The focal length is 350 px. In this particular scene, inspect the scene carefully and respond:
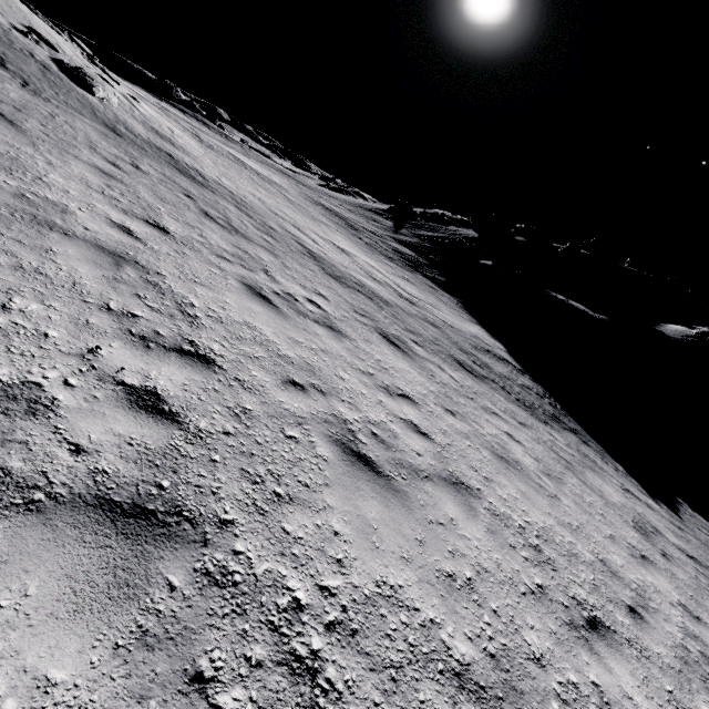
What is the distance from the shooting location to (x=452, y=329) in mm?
18188

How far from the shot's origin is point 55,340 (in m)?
3.20

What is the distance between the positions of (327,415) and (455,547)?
2174mm

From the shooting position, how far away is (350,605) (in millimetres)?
2727

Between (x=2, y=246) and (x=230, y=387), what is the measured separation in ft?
9.33

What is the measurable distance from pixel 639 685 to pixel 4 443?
6.41 metres

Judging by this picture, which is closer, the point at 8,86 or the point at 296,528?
the point at 296,528

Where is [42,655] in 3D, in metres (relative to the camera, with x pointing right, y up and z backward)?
(-1.45, -1.40, -1.65)

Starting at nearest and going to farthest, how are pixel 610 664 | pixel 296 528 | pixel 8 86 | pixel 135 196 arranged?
pixel 296 528
pixel 610 664
pixel 135 196
pixel 8 86

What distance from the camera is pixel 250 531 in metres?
2.76

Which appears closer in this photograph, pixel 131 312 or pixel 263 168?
pixel 131 312

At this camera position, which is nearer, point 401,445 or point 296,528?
point 296,528

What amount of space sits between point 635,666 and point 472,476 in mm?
2687

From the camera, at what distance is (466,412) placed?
8.47 meters

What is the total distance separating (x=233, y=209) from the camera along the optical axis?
40.4 ft

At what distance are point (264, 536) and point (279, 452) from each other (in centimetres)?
98

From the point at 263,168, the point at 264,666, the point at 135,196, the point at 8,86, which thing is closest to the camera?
the point at 264,666

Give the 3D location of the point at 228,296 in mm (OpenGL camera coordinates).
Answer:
(-2174, 1006, -6129)

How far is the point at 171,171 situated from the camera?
11.6 metres

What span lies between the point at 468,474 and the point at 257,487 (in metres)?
3.83

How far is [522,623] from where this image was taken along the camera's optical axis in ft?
12.0

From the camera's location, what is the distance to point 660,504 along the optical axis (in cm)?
1187

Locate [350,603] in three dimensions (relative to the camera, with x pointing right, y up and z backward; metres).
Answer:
(-0.03, -1.92, -2.74)
